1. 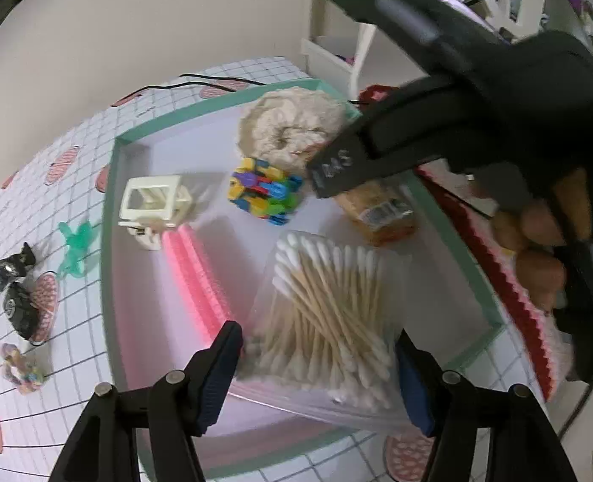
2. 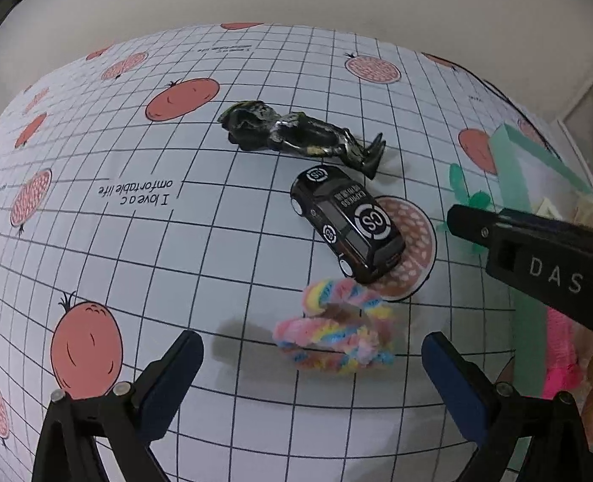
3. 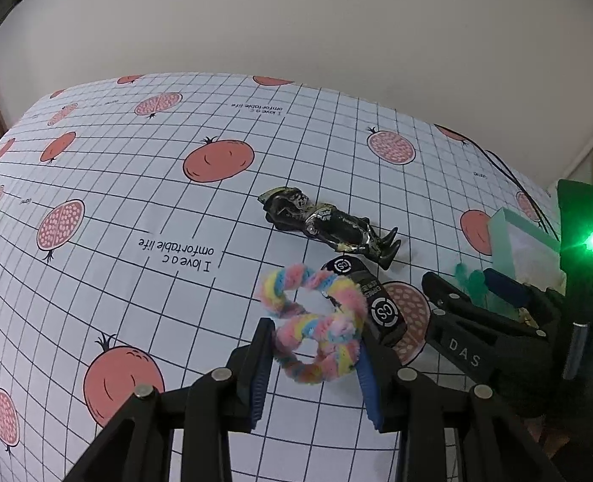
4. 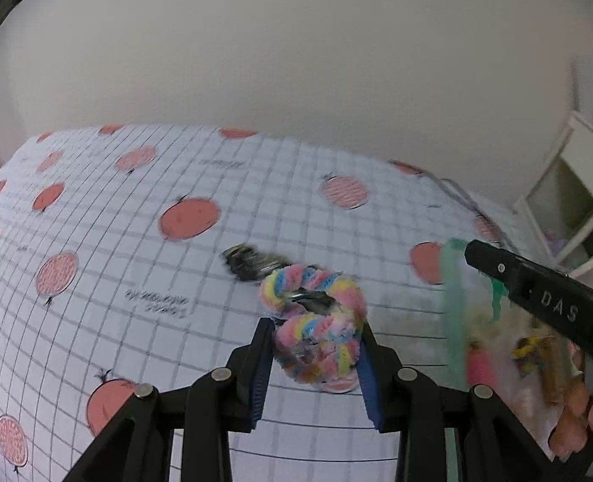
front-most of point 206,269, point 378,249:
point 206,269
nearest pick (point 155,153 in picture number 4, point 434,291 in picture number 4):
point 434,291 in picture number 4
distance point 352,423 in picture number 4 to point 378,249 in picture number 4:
18.7 centimeters
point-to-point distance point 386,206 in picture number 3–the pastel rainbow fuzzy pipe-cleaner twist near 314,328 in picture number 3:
17.3 centimeters
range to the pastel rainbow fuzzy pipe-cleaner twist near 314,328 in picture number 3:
9.2 centimeters
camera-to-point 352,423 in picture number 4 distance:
16.6 centimeters
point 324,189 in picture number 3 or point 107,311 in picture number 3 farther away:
point 324,189 in picture number 3
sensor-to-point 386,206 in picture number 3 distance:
23.3 centimeters
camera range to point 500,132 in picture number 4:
37.4 centimeters
